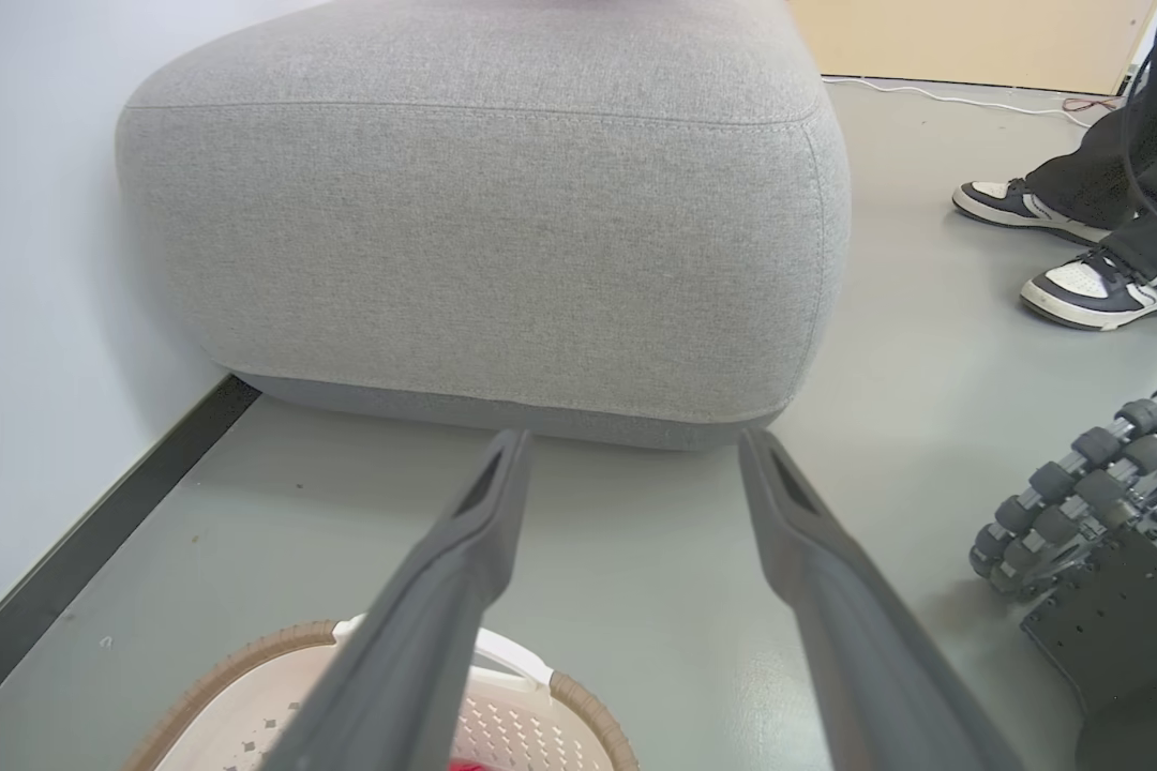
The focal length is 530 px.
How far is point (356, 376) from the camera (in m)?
0.444
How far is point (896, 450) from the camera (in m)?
0.545
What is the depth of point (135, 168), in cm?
35.9
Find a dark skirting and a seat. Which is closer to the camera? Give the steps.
Dark skirting: at (99, 513), depth ≈ 44.3 cm
Seat: at (495, 236), depth ≈ 33.3 cm
Compare the depths: 33.3 < 44.3
Answer: seat
